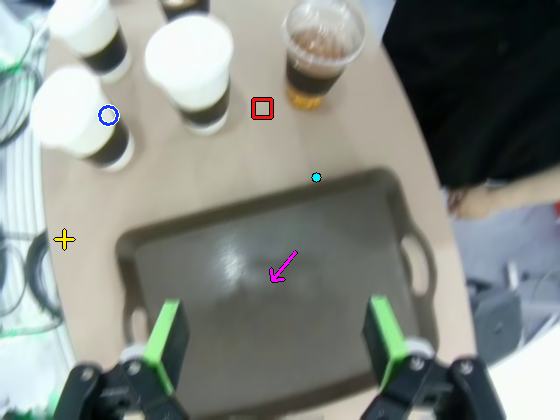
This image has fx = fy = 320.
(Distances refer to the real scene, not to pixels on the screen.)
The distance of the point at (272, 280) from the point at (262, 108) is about 24.1 centimetres.
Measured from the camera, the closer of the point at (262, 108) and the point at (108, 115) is the point at (108, 115).
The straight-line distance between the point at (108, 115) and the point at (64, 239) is 20.8 centimetres.
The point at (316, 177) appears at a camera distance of 43.1 centimetres.
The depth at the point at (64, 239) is 38.8 centimetres.
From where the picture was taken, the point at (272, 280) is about 40.4 centimetres away.
